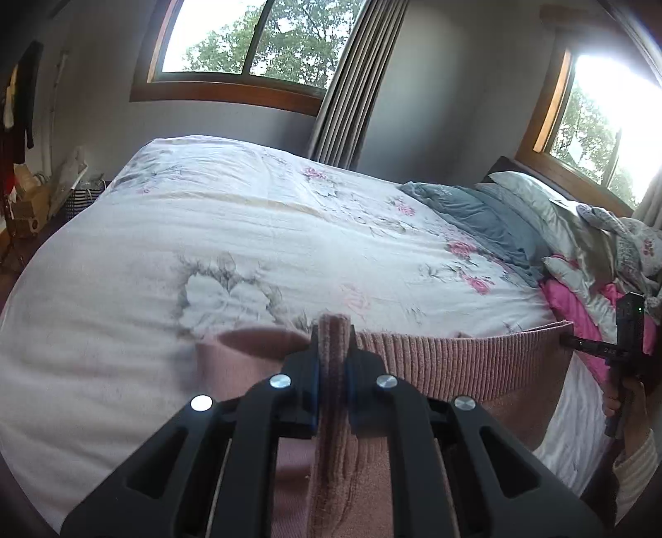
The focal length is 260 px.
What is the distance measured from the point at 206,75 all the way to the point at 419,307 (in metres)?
1.870

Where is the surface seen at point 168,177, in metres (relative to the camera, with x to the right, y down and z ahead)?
(-0.439, -0.251, 0.539)

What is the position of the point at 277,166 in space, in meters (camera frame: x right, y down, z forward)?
(-0.200, -0.384, 0.854)

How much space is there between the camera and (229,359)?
0.241 metres

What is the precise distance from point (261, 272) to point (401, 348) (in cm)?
30.8

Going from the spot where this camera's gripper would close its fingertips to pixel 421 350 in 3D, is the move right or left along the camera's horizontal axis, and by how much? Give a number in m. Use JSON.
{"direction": "right", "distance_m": 0.051}

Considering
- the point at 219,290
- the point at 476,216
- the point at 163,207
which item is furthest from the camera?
the point at 476,216

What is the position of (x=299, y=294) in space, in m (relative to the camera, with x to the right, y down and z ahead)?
(-0.052, 0.034, 0.394)

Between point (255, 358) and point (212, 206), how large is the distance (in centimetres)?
37.6

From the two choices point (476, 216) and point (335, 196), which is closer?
point (335, 196)

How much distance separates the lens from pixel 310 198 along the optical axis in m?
0.767

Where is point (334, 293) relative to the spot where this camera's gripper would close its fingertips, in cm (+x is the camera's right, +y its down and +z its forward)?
(0.3, 0.1, 29.7)

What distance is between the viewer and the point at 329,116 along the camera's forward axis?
1.425m

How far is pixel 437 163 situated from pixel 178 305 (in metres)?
2.200

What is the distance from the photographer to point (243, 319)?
314 millimetres

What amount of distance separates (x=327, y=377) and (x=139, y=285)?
313mm

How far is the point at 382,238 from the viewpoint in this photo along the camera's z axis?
696 millimetres

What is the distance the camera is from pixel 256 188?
664mm

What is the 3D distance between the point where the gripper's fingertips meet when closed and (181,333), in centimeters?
22.3

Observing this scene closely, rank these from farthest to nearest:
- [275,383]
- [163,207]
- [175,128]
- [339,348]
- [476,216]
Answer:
1. [175,128]
2. [476,216]
3. [163,207]
4. [339,348]
5. [275,383]

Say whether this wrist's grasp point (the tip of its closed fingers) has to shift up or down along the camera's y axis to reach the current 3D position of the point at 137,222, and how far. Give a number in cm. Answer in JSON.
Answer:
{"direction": "up", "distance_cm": 12.6}

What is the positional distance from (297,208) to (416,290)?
14.27 inches

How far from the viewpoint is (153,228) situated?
36.2 cm

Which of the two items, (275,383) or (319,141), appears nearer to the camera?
(275,383)

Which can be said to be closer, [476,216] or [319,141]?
[476,216]

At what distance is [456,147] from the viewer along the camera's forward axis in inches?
73.19

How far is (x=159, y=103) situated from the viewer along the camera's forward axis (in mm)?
1123
